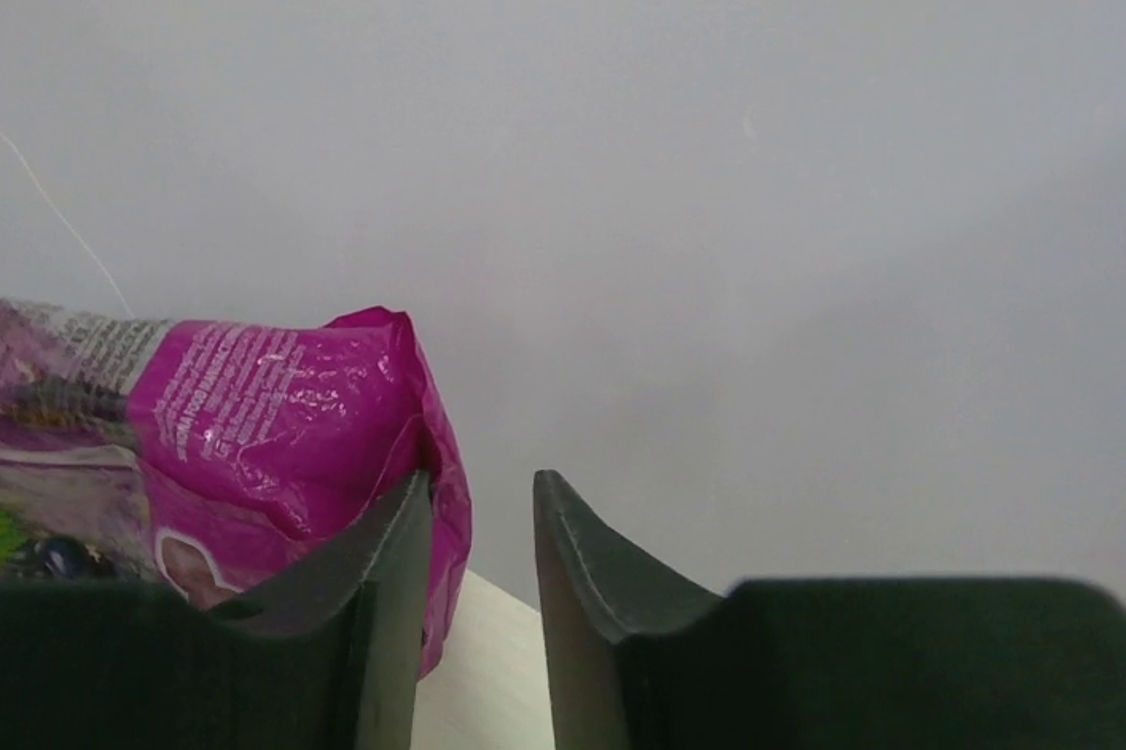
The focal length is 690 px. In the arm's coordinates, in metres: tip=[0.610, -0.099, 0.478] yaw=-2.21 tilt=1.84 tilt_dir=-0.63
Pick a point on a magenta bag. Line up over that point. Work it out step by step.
Magenta bag: pixel (58, 445)
Going straight down, the gripper lands at: (473, 736)
Offset right in the image: about -0.091 m
Offset up in the image: about 0.000 m
Image right, in the arm's axes = (cos(yaw), sin(yaw)) = (cos(-2.21), sin(-2.21)) = (-0.597, -0.803)
Image up, in the arm's axes = (-sin(yaw), cos(yaw)) = (0.803, -0.597)
Move = offset right * image right + offset up * image up = -0.091 * (-0.597, -0.803) + 0.000 * (0.803, -0.597) = (0.054, 0.073) m
Target = tip + move = (0.610, -0.099) + (0.054, 0.073) = (0.664, -0.026) m
Distance to move = sqrt(0.054^2 + 0.073^2) = 0.091 m
Already lined up (within 0.02 m)? 0.091 >= 0.02, so no
